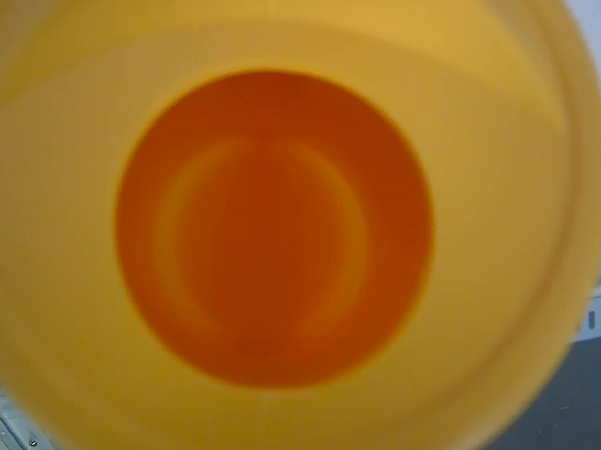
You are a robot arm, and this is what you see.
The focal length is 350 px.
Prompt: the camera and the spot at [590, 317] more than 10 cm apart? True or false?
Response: true

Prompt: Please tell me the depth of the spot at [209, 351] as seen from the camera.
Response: ~16.6 cm

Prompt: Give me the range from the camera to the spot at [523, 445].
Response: ~39.4 cm

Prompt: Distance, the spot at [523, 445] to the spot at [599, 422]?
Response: ~6.9 cm

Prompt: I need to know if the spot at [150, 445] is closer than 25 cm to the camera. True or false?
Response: true

